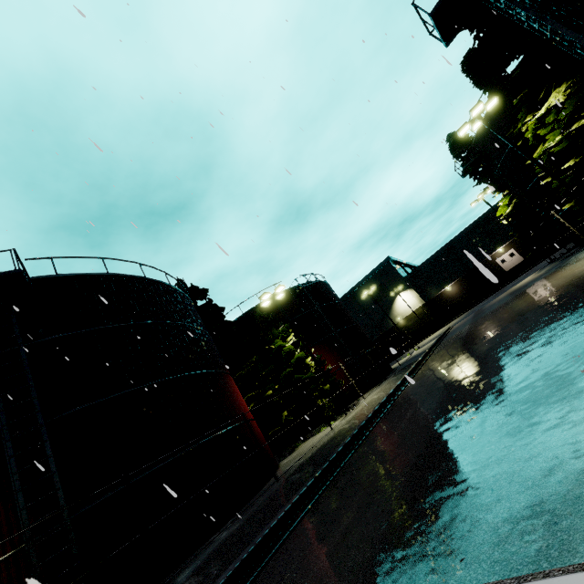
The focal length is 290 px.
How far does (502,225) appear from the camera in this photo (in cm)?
4634

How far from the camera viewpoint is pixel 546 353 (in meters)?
6.27

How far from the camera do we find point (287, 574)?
450 centimetres

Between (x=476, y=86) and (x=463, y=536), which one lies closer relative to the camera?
(x=463, y=536)

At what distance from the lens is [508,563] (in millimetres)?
2338

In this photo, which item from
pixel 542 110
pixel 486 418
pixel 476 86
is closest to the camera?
pixel 486 418

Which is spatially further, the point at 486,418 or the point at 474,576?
the point at 486,418

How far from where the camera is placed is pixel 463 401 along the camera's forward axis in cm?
682

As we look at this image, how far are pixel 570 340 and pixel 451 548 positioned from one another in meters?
5.48

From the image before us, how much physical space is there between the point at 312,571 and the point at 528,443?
339 cm

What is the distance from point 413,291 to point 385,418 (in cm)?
4670

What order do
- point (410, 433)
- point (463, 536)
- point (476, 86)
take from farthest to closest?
point (476, 86)
point (410, 433)
point (463, 536)

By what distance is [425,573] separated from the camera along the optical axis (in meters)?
2.79

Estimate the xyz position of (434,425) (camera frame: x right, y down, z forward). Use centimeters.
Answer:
(320, 300, 655)

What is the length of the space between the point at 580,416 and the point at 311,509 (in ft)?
18.1

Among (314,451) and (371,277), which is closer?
(314,451)

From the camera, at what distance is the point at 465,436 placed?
16.4 ft

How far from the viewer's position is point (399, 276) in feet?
179

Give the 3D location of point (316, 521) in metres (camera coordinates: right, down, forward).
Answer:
(0.48, 4.53, 5.77)

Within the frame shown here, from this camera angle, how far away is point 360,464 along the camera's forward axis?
24.4 ft

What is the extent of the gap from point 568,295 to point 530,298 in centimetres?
601

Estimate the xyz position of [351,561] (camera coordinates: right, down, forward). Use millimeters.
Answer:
(765, 3450, 3736)

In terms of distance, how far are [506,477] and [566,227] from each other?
2948 cm
